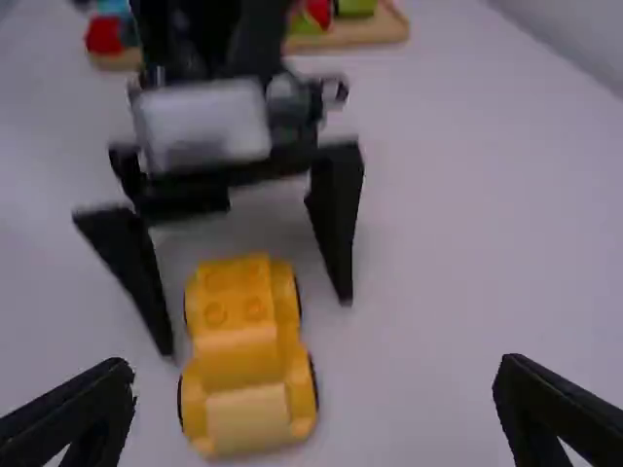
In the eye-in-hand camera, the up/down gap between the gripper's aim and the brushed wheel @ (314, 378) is 0.07 m down.
